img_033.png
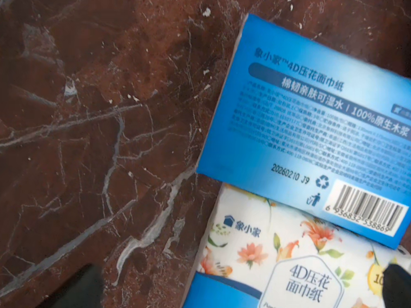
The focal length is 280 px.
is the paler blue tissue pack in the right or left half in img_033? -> right
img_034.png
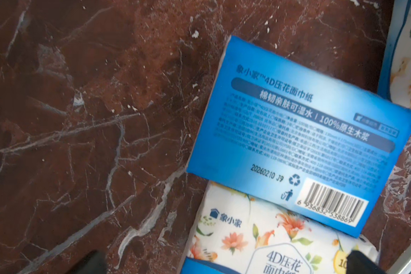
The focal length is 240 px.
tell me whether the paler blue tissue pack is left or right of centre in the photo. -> right
